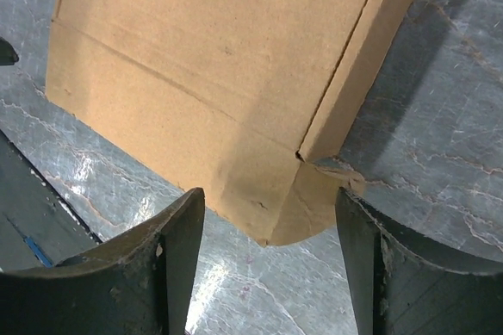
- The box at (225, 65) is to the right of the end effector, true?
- No.
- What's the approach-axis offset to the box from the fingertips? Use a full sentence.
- Projected onto the approach axis, the distance from the fingertips to the box comes to 44 millimeters.
